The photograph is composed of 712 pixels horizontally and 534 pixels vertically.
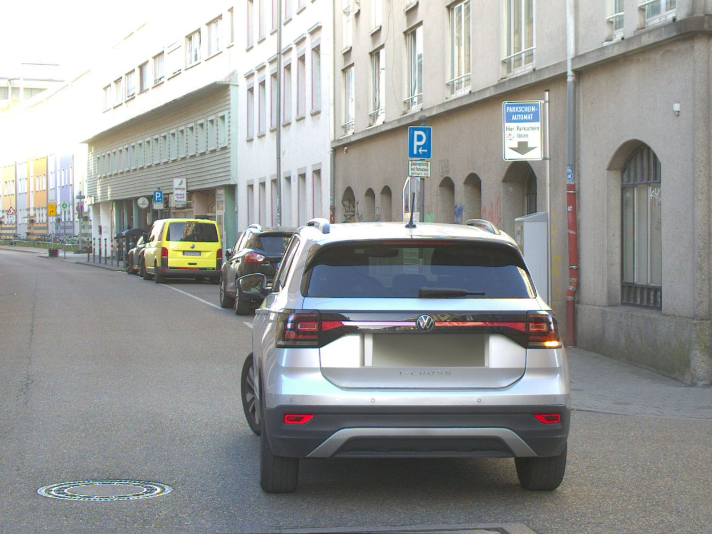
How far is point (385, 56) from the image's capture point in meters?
32.2

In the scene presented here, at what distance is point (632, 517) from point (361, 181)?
27049 millimetres

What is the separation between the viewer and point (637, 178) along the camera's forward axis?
704 inches

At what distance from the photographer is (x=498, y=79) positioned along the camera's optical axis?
23154mm

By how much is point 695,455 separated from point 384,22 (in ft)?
73.7

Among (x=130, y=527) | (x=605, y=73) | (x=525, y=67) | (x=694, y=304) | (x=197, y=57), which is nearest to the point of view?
(x=130, y=527)

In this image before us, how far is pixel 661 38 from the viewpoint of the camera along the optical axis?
16247 mm

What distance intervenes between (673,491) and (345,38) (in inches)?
1111

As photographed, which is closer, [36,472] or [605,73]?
[36,472]

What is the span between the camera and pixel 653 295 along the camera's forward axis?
17.6 metres

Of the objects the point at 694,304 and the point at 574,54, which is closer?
the point at 694,304

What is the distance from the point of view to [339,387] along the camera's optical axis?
8.00 m

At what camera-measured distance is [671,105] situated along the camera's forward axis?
53.6 feet

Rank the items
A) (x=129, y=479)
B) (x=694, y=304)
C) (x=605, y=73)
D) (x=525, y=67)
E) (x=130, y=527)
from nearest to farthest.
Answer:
(x=130, y=527)
(x=129, y=479)
(x=694, y=304)
(x=605, y=73)
(x=525, y=67)

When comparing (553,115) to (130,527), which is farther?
(553,115)

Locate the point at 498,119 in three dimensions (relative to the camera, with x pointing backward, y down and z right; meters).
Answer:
(-23.19, -2.23, 2.17)

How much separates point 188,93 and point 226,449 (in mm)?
52674

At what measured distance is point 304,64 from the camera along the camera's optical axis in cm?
4264

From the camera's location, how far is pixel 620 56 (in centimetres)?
1747

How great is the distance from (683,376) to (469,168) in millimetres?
9583

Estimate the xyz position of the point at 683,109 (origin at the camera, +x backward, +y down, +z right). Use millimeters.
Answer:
(-15984, -1632, 3420)

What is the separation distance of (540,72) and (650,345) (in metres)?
5.68

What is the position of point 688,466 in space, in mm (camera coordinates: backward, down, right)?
(-10008, 1294, 2175)
